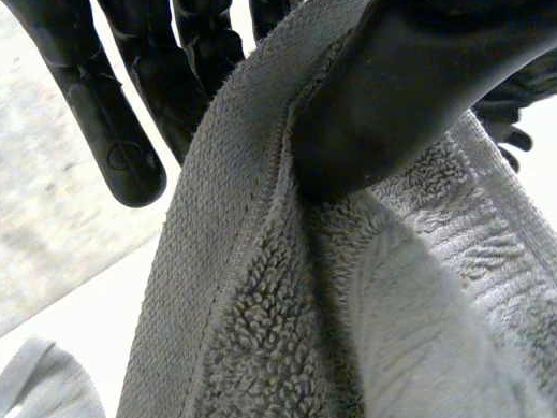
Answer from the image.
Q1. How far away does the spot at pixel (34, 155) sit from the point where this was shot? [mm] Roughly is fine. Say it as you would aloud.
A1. five hundred seventy-nine millimetres

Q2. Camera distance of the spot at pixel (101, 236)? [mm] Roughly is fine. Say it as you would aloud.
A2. six hundred forty-seven millimetres

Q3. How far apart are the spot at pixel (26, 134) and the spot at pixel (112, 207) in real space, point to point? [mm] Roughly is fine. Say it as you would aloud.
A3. one hundred sixty-two millimetres

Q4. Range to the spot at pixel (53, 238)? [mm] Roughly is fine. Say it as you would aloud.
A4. five hundred ninety-eight millimetres

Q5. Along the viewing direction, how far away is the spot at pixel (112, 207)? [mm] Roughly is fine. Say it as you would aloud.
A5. six hundred fifty-nine millimetres

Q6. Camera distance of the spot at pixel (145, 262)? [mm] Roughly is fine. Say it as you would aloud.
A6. six hundred twenty-eight millimetres

